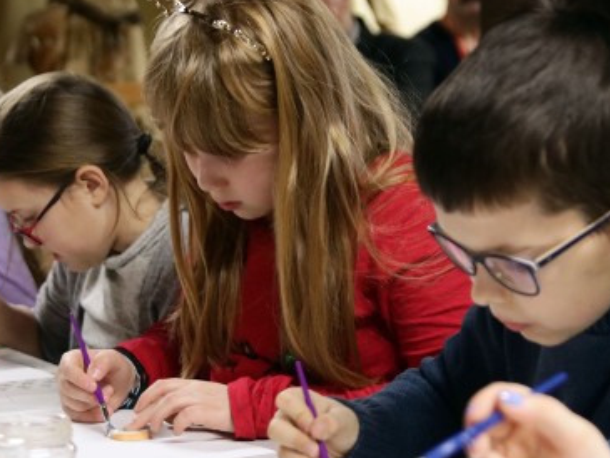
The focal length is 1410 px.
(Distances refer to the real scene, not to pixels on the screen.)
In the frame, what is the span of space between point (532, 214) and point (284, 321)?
664 millimetres

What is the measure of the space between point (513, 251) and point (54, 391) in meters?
1.07

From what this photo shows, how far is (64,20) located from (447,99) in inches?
176

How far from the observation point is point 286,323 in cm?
183

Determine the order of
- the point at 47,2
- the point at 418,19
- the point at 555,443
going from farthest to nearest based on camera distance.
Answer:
the point at 418,19 → the point at 47,2 → the point at 555,443

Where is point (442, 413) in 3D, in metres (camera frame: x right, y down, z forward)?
(0.15, 0.21, 1.57)

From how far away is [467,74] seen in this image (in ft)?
4.17

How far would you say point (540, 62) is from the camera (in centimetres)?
125

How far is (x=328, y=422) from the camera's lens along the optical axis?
4.76 feet

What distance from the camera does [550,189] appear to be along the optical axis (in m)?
1.22

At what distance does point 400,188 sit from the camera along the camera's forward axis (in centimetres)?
188

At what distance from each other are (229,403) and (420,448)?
0.30m

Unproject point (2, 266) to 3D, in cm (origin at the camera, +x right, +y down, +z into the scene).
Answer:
(-63, 8, 294)

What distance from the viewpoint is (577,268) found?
1247 millimetres

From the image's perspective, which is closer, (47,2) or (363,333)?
(363,333)

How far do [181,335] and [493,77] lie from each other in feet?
3.18

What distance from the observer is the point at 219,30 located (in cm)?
183

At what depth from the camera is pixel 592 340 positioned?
1338 mm

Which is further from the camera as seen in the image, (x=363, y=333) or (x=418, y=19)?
(x=418, y=19)

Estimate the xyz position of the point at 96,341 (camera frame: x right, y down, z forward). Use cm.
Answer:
(-36, 19, 240)

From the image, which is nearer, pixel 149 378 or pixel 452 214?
pixel 452 214

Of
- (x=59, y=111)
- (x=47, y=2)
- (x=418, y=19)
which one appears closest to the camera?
(x=59, y=111)

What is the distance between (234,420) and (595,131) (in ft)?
2.30
